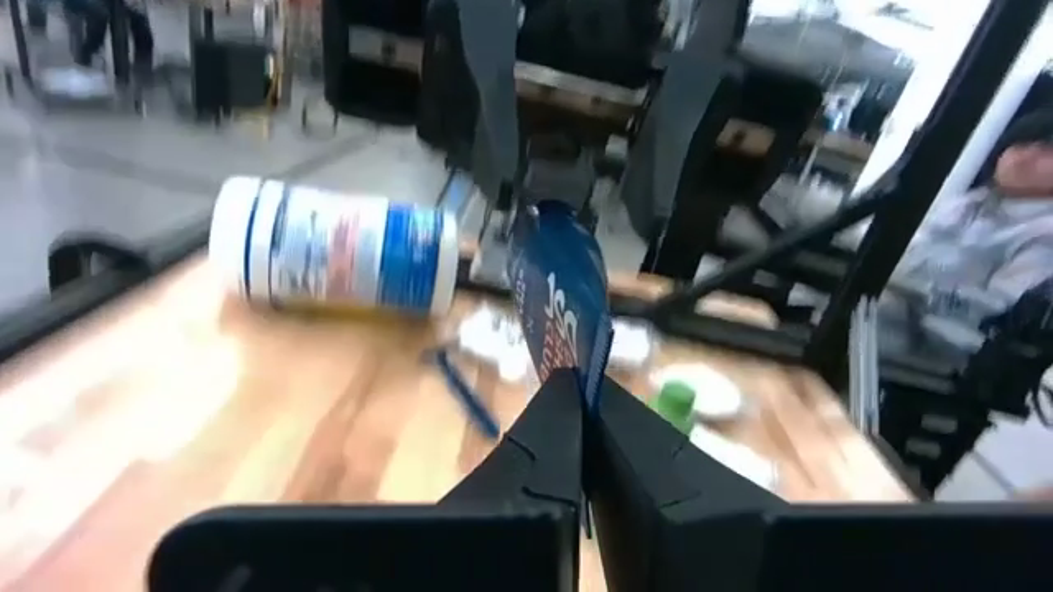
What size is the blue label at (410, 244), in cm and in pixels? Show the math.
Actual size ≈ 9.7 cm
Edges: (402, 308), (416, 207)
Apparent size = √((416 - 402)² + (308 - 207)²) = 102 px
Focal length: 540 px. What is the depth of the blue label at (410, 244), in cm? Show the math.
Distance = focal length · actual size / apparent size = 540 · 9.7 / 102 = 51.4 cm
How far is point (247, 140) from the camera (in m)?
3.605
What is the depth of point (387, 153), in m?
4.152
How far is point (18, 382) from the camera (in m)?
0.351
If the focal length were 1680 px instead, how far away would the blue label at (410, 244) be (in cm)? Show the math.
Distance = focal length · actual size / apparent size = 1680 · 9.7 / 102 = 159.8 cm
